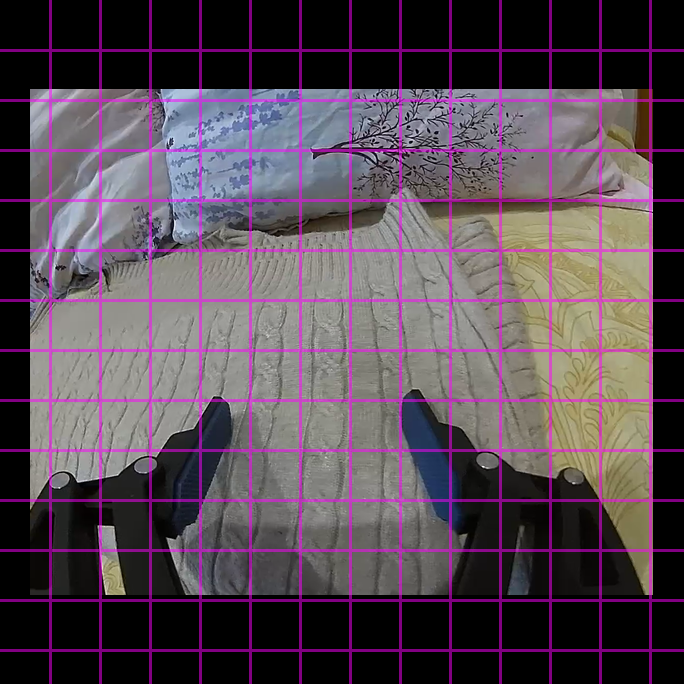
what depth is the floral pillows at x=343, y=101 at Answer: 6.4 in
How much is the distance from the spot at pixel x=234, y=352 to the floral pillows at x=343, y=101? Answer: 6.7 in
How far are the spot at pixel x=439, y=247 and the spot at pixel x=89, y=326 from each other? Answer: 11.4 in
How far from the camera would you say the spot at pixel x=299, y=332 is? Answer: 6.1 in
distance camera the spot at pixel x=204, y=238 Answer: 9.8 in
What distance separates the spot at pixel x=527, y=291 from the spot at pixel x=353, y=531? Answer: 6.0 in
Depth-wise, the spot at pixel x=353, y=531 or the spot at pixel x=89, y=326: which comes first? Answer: The spot at pixel x=353, y=531
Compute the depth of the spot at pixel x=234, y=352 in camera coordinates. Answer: 6.1 in
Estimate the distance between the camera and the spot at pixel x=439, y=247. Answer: 6.5 in
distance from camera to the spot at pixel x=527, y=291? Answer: 6.3 in
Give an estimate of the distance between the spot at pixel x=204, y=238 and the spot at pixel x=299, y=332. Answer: 6.3 in
